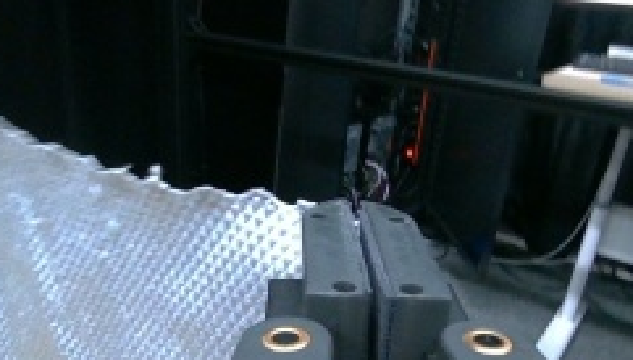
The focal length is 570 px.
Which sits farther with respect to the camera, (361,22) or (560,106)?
(361,22)

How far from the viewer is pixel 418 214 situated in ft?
7.05

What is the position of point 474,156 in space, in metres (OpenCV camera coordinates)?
(0.476, -0.069, 1.749)

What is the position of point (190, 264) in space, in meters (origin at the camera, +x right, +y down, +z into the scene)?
(-0.028, 0.019, 0.127)

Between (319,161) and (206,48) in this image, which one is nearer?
(206,48)

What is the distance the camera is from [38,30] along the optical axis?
4.121 ft

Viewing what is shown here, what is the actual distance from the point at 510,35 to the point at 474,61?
22.7 centimetres

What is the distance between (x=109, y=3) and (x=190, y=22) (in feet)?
0.68

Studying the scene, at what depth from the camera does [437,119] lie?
2077mm

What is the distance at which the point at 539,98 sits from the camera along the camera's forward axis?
3.268ft

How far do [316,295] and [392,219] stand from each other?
0.113ft

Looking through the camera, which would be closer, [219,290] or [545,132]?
[219,290]

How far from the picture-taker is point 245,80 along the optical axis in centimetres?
165.1

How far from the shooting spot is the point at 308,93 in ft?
5.47

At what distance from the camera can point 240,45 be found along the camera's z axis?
4.542ft

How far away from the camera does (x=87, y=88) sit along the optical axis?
138.1 cm

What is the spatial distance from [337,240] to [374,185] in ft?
6.06

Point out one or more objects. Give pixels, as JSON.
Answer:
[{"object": "cloth", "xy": [53, 337]}]
